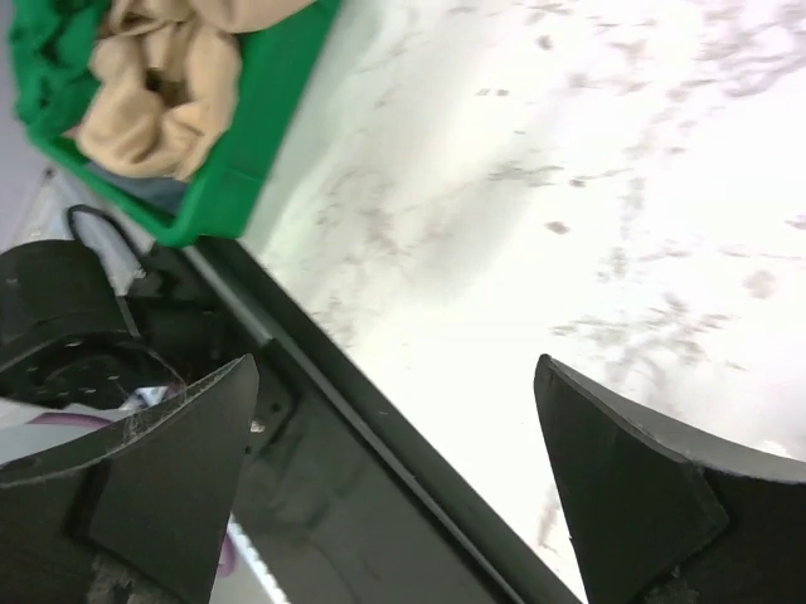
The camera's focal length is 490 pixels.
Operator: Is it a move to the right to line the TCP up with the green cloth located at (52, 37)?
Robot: No
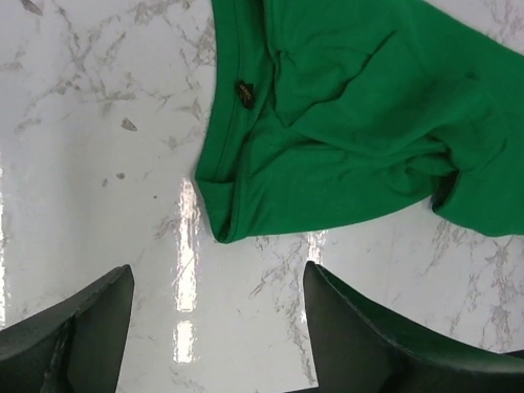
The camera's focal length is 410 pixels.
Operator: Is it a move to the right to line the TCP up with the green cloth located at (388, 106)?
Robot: Yes
